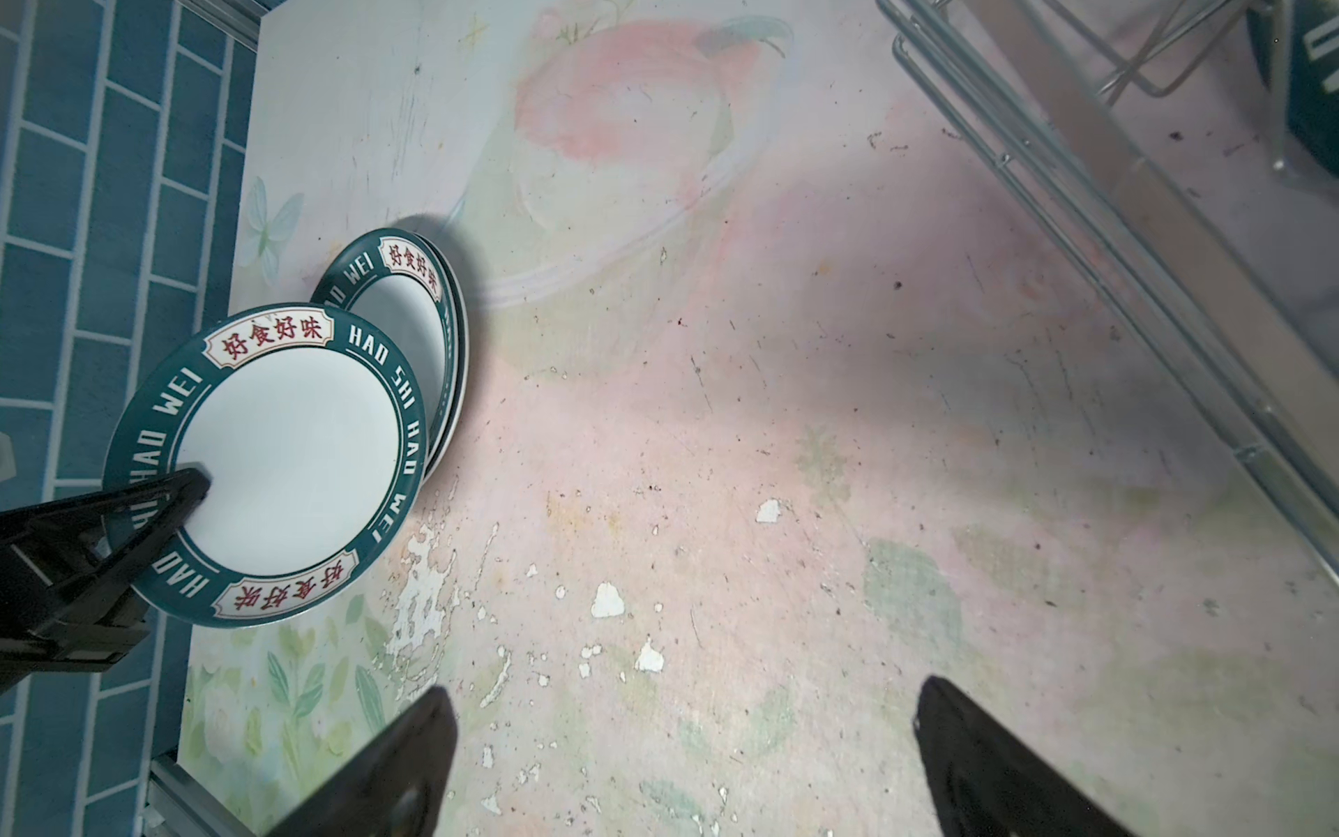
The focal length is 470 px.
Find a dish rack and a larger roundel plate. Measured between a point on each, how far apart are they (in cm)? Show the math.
Dish rack: pixel (1039, 126), depth ≈ 18.0 cm
Larger roundel plate: pixel (286, 402), depth ≈ 29.0 cm
Offset across the image ≈ 39.2 cm
Depth offset = 29.0 − 18.0 = 11.0 cm
Straight-line distance = √(offset across the image² + depth offset²) = √(39.2² + 11.0²) = 40.7 cm
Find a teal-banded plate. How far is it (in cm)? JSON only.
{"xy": [383, 280], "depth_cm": 33.8}
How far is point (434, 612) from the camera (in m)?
0.310
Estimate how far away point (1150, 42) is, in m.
0.165
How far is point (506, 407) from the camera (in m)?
0.294
